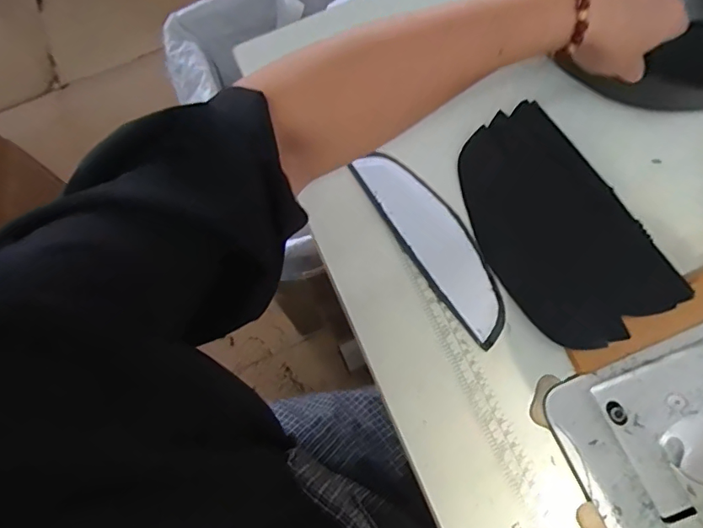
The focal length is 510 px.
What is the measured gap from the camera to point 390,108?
353mm

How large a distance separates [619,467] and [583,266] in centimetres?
15.7

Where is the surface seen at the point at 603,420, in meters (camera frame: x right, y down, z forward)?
(0.197, 0.122, 0.400)

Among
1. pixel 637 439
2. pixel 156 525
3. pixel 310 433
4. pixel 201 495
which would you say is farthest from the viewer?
pixel 310 433

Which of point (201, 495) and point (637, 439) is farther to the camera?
point (637, 439)

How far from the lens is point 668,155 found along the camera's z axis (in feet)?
1.54

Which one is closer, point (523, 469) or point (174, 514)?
point (174, 514)

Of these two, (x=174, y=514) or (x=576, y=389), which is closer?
(x=174, y=514)

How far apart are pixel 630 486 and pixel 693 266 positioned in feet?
0.64

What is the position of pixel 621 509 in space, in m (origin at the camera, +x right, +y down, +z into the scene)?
(0.203, 0.184, 0.383)

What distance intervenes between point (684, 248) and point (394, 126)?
0.28 meters

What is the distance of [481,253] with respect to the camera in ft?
1.48

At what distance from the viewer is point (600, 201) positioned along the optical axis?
1.423 ft

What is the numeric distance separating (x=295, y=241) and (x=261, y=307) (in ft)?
1.32

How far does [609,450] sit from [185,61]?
824mm

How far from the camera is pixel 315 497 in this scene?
0.29 meters

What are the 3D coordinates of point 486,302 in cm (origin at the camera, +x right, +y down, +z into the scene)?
(11.6, 3.3, 43.8)

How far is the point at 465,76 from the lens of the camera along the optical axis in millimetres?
349

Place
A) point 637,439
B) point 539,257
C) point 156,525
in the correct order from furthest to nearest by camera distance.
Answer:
point 539,257 → point 637,439 → point 156,525

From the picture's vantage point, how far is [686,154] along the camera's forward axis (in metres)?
0.47

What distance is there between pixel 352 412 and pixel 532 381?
9.45 inches

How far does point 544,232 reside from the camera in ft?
1.45

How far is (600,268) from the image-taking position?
16.58 inches
